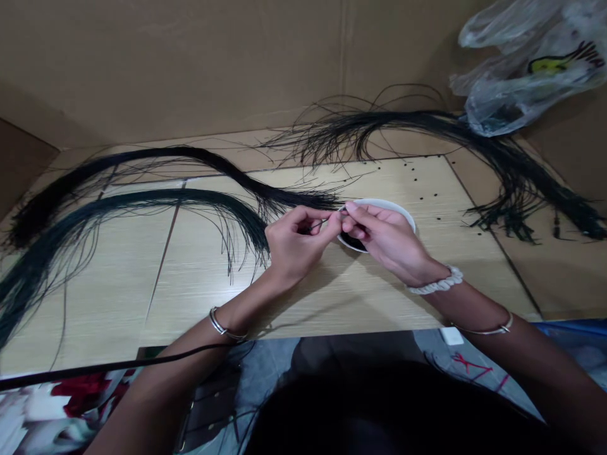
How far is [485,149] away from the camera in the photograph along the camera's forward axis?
0.380 m

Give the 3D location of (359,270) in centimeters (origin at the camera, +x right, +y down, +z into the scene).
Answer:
(8.6, 8.8, 29.9)

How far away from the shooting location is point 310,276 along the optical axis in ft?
1.001

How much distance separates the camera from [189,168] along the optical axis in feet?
1.462

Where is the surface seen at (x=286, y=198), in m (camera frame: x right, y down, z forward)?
(-0.031, -0.071, 0.374)

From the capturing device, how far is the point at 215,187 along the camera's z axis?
41.4cm

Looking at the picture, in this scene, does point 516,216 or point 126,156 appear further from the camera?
point 126,156

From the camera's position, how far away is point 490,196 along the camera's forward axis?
1.069 feet

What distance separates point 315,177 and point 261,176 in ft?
0.359

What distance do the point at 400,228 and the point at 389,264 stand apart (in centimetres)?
5.4

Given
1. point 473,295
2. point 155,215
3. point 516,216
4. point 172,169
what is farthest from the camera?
point 172,169

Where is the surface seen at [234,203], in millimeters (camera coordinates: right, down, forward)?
(-129, -59, 384)

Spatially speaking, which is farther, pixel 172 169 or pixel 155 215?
pixel 172 169

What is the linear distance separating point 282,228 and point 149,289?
0.286 m

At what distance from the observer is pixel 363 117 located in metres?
0.457

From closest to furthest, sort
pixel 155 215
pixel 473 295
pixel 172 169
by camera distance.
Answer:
pixel 473 295 → pixel 155 215 → pixel 172 169

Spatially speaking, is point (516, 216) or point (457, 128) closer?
point (516, 216)

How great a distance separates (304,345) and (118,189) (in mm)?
590

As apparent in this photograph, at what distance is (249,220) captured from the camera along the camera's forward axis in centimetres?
35.7

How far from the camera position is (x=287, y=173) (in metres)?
0.406

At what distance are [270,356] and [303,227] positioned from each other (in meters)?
1.020

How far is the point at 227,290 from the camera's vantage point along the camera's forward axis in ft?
1.018

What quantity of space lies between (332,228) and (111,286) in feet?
1.261
